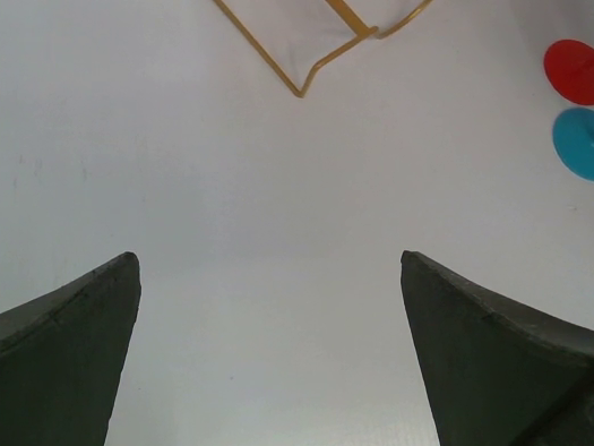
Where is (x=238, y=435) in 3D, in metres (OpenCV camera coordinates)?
(-0.040, 0.142, 0.297)

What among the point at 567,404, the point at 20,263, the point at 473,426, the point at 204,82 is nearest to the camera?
the point at 567,404

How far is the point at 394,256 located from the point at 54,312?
0.291 metres

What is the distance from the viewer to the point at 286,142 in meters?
0.359

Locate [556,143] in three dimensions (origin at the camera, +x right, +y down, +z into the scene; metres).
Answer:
(0.240, -0.074, 0.414)

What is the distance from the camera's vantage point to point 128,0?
362 millimetres

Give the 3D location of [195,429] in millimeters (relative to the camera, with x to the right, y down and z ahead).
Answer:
(-68, 137, 293)

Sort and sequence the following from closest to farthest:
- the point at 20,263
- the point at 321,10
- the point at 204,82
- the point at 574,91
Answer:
the point at 20,263 → the point at 204,82 → the point at 321,10 → the point at 574,91

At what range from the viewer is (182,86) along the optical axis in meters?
0.352

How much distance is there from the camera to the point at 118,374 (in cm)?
12.7

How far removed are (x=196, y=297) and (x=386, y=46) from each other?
0.918 ft

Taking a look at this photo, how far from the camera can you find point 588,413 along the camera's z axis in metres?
0.064

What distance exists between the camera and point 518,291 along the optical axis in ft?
1.208

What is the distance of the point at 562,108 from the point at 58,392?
1.567 ft

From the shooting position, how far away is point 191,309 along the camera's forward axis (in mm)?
311

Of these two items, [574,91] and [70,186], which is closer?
[70,186]

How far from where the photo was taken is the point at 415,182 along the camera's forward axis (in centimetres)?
37.4

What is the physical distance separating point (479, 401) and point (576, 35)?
49.5 centimetres

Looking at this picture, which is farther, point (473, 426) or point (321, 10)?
point (321, 10)

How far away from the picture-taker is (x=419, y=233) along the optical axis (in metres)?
0.363

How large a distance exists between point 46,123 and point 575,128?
46.4 centimetres

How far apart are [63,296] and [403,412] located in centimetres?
28.5

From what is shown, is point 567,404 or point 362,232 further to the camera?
point 362,232
